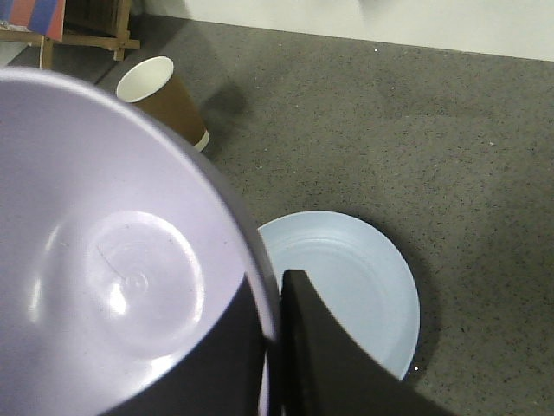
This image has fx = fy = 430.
Input: closest to cam between the spot at pixel <456, 137> and the spot at pixel <53, 367>?
Output: the spot at pixel <53, 367>
Input: Is the spot at pixel <220, 263> less than 20 cm out from the lens?
Output: yes
Input: Give me the depth of the spot at pixel <118, 211>.
Output: 15.4 cm
Input: How far into the scene is the spot at pixel <179, 269>, counting from the camera?
Output: 15.2 cm
Input: Please tell me the depth of the spot at pixel <141, 131> as seen from the camera.
Output: 12.4 cm
